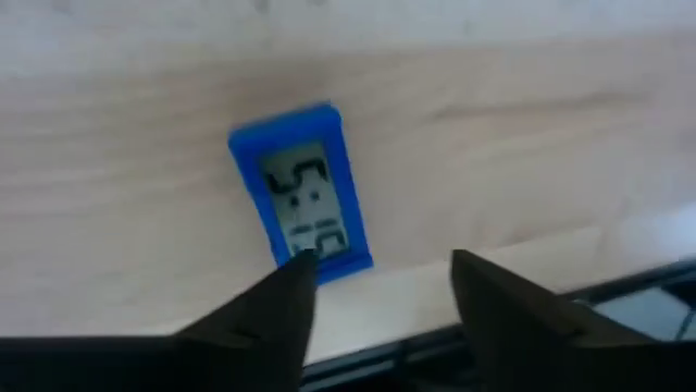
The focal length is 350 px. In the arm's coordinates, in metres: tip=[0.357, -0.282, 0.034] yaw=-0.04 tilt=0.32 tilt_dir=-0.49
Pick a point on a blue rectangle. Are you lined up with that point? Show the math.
Blue rectangle: pixel (299, 191)
Going straight down, the gripper lands at: (365, 232)
Offset right in the picture ≈ -0.022 m
Offset up in the picture ≈ 0.019 m
Picture right, in the arm's axes = (cos(yaw), sin(yaw)) = (cos(-0.04), sin(-0.04)) = (0.999, -0.040)
Picture up, in the arm's axes = (-sin(yaw), cos(yaw)) = (0.040, 0.999)
Move = offset right * picture right + offset up * picture up = -0.022 * (0.999, -0.040) + 0.019 * (0.040, 0.999) = (-0.021, 0.020) m
Target = tip + move = (0.357, -0.282) + (-0.021, 0.020) = (0.336, -0.262) m
Length of the move = sqrt((-0.021)^2 + 0.020^2) = 0.029 m
Lined up (within 0.02 m)? 0.029 >= 0.02, so no
